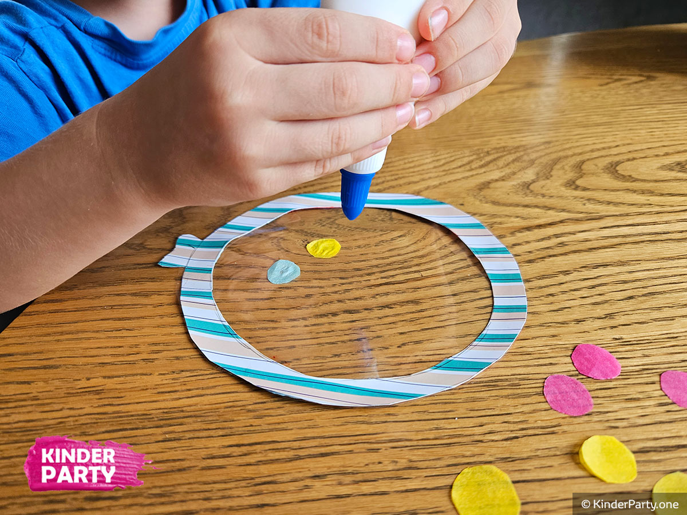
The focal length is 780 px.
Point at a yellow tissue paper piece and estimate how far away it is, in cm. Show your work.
Location: (608, 459)
Opposite edges: (581, 443), (636, 476)
Size in the image = sqrt((636 - 581)^2 + (476 - 443)^2) = 64 px
Real size: about 2.1 cm
Distance = focal length * real size / size in the image = 780 * 2.1 / 64 = 25.6 cm
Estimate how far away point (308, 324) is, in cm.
31.0
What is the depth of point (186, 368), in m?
0.290
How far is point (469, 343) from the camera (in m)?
0.301
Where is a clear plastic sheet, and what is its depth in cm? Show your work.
Location: (355, 294)
Opposite edges: (215, 288), (491, 300)
Size in the image = sqrt((491 - 215)^2 + (300 - 288)^2) = 276 px
Real size: about 11.5 cm
Distance = focal length * real size / size in the image = 780 * 11.5 / 276 = 32.5 cm
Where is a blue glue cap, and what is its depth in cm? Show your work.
Location: (358, 184)
Opposite edges: (344, 214), (385, 148)
Size in the image = sqrt((385 - 344)^2 + (214 - 148)^2) = 78 px
Real size: about 3.1 cm
Distance = focal length * real size / size in the image = 780 * 3.1 / 78 = 31.0 cm
